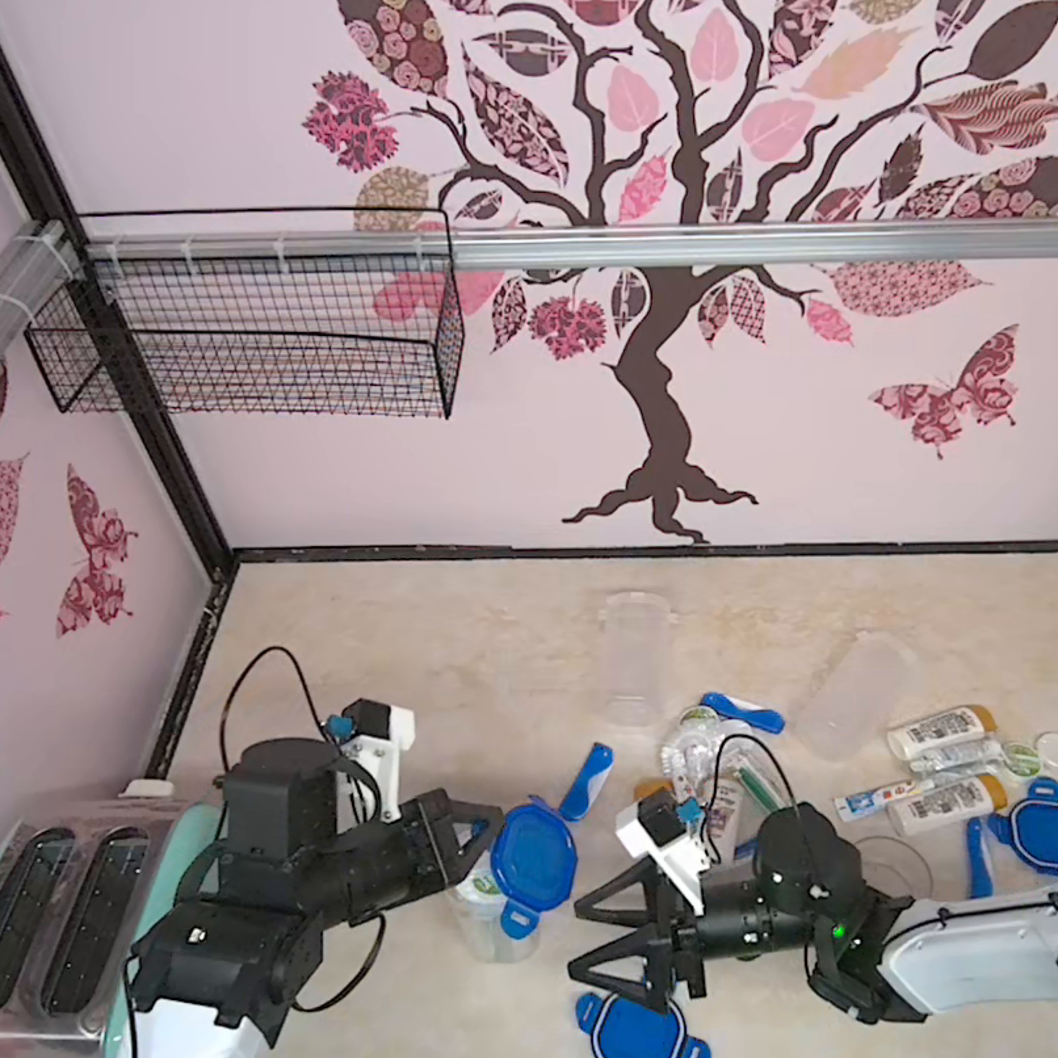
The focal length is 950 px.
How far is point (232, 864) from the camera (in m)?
0.56
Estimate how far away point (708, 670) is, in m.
1.12
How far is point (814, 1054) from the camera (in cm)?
84.4
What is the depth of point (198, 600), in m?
1.25
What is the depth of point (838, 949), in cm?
70.8
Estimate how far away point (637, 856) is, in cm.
70.9
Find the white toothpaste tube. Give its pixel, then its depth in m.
(848, 806), 0.996 m
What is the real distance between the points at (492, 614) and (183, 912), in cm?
67.8
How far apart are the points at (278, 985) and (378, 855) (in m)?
0.13
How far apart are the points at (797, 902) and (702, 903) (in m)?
0.08
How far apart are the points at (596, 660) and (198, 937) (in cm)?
64.8
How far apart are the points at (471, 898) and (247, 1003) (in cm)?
31.0
